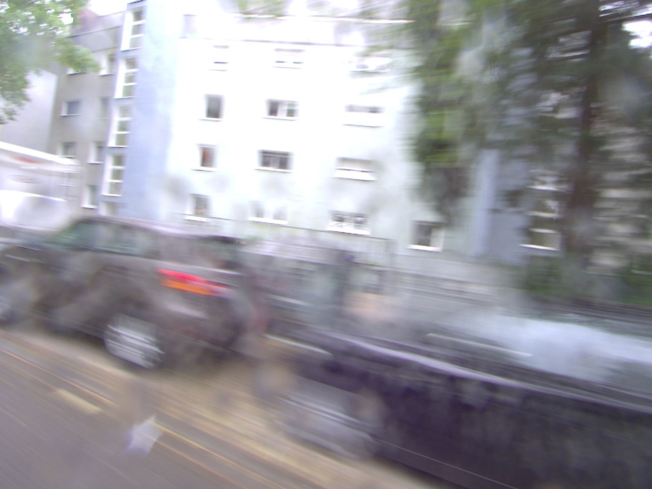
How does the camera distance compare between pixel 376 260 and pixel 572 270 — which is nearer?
pixel 572 270

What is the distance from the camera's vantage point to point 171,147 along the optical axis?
943 inches

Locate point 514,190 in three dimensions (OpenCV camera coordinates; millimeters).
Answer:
(9000, -2484, 19698)

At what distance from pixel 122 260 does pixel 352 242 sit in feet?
55.5

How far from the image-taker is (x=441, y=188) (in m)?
11.6

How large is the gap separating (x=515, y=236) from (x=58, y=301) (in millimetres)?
19099

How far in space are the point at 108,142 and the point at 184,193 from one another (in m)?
5.80

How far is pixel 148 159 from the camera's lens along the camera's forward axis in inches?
907

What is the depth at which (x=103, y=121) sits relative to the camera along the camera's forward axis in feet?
88.1

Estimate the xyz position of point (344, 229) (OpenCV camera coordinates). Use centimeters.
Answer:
(99, -79, 2225)

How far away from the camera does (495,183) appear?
1956cm

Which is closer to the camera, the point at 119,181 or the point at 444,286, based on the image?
the point at 444,286

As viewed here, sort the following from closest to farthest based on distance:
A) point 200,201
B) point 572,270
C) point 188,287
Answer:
point 188,287 < point 572,270 < point 200,201

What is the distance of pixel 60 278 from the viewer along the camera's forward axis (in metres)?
4.94

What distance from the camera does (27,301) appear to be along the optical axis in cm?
520

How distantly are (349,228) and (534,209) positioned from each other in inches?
358

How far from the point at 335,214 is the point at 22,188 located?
50.4 feet

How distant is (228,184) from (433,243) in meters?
11.6

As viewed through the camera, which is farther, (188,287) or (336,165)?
(336,165)

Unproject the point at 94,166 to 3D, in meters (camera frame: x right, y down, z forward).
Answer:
(-14.70, -4.75, 26.88)

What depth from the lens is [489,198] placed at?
19.6m

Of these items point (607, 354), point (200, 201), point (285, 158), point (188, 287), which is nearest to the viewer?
point (607, 354)

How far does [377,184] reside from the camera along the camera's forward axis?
21635 millimetres
